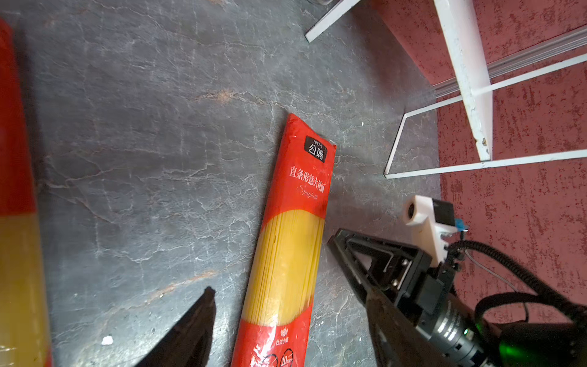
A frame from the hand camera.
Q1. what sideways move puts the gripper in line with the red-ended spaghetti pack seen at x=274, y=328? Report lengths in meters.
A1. 0.015 m to the left

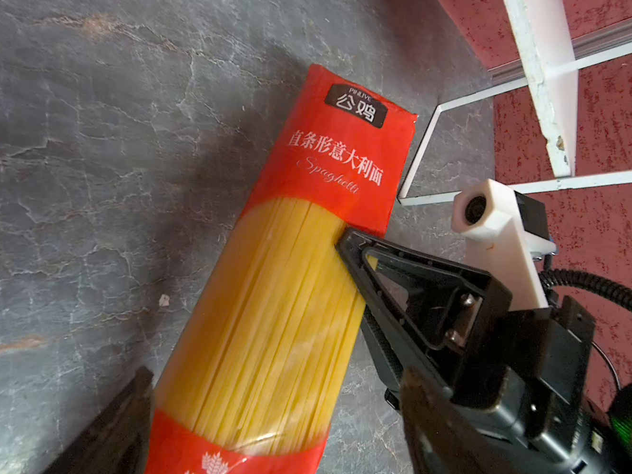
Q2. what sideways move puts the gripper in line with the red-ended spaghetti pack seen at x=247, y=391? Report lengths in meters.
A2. 0.011 m to the left

